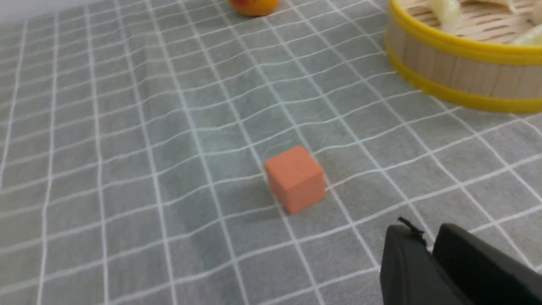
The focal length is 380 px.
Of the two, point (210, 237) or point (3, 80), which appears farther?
point (3, 80)

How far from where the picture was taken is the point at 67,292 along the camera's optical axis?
0.893 feet

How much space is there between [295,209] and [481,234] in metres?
0.141

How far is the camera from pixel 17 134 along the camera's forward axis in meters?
0.404

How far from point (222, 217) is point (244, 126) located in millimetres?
114

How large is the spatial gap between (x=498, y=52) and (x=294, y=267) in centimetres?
24.7

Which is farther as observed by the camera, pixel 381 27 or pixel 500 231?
pixel 381 27

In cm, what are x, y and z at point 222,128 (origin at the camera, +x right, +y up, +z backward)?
(-5.2, 2.9, -38.9)

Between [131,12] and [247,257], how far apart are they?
19.06 inches

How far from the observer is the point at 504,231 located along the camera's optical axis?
0.291 m

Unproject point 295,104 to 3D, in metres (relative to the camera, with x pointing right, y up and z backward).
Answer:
(0.024, 0.057, -0.410)

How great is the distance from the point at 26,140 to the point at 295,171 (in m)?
0.291

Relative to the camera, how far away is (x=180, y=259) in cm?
28.6

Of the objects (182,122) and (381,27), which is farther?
(381,27)

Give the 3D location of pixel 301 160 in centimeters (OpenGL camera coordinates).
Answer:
(2.2, -0.2, -29.8)

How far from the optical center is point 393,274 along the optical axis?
0.335 feet

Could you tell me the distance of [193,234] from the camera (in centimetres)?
30.1

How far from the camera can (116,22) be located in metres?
0.582

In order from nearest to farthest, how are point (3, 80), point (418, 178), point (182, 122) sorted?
point (418, 178), point (182, 122), point (3, 80)

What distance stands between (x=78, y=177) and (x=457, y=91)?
37.1 cm

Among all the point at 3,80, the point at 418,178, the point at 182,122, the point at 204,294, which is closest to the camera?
the point at 204,294

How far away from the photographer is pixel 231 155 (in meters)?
0.361

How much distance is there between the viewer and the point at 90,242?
0.301 m
